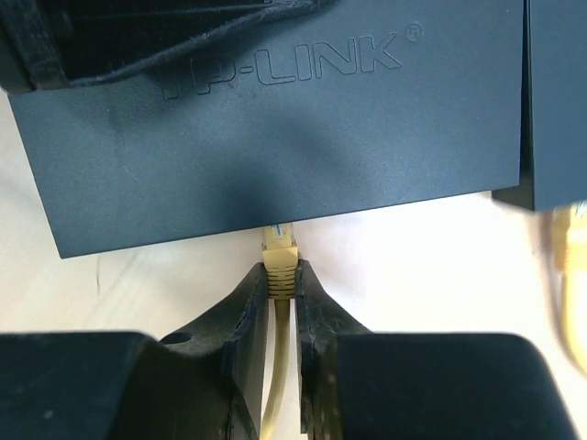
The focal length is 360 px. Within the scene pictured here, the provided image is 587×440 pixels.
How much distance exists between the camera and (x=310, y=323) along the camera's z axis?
0.084 meters

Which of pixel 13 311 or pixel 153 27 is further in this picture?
pixel 13 311

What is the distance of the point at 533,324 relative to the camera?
0.164 meters

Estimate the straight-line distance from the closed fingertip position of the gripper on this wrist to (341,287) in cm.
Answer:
2.6

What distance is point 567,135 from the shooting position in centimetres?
12.7

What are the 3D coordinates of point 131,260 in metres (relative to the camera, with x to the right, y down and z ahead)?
(-0.065, 0.015, 0.143)

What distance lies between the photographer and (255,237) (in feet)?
0.474

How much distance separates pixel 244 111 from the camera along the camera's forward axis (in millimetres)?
113

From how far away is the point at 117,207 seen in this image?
11.6 cm

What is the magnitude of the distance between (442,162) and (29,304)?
0.551 feet

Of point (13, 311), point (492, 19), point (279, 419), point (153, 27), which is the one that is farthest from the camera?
point (279, 419)

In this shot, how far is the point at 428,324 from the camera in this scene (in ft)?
0.525

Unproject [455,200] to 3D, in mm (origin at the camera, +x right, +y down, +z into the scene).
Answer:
(65, -9, 147)

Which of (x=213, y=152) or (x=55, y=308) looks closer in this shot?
(x=213, y=152)

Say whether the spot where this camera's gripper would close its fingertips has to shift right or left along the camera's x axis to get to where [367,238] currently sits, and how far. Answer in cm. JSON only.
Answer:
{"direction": "right", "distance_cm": 3.4}

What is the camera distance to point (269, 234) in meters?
0.143

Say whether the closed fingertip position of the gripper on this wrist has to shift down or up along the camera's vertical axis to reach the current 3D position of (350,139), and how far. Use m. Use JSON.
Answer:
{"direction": "up", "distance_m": 0.046}

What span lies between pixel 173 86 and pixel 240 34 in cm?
2.5

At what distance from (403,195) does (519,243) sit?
0.066 m

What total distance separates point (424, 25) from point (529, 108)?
48mm

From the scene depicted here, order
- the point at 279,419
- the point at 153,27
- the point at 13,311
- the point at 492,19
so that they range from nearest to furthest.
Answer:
the point at 153,27
the point at 492,19
the point at 13,311
the point at 279,419

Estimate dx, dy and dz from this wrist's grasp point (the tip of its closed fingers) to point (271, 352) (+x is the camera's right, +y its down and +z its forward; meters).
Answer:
(-0.006, 0.038, 0.010)

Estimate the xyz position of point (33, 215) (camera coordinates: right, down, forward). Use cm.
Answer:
(-9.9, -0.3, 13.6)

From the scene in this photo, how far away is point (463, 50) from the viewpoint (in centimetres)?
11.6

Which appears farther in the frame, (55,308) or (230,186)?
(55,308)

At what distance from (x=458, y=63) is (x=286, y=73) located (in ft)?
0.184

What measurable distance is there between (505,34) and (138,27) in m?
0.112
